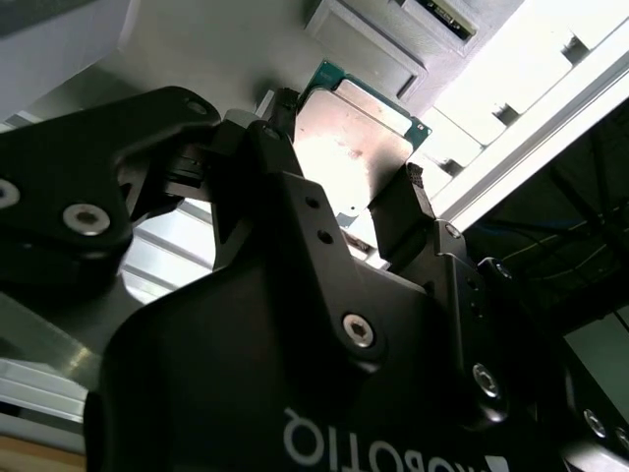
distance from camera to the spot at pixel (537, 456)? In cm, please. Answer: About 8.1 centimeters
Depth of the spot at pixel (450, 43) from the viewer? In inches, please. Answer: About 6.3 inches
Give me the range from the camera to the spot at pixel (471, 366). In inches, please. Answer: About 3.2 inches
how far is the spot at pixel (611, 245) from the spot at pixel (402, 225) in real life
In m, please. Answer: About 0.958 meters
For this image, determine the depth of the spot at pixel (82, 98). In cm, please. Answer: About 20.0 centimeters
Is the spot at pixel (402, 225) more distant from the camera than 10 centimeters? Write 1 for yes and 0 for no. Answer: 1
